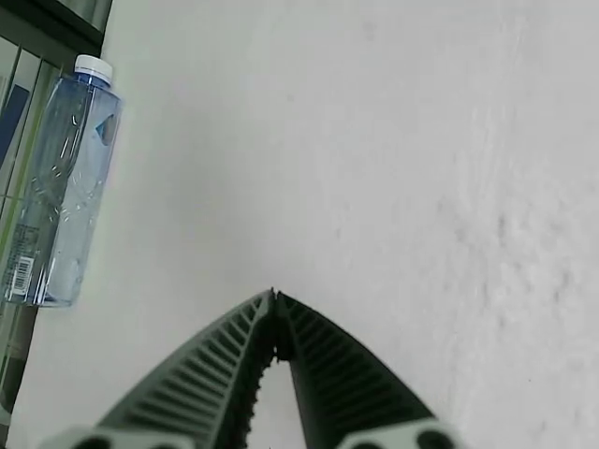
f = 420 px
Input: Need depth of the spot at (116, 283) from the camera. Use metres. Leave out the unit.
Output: 0.40
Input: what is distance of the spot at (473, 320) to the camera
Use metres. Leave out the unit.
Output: 0.29
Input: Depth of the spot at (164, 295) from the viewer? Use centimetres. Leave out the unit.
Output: 38
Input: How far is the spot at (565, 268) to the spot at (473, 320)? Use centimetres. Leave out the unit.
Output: 7
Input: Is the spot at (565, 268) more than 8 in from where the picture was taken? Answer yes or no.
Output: Yes
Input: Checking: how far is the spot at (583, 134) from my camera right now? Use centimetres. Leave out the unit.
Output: 29
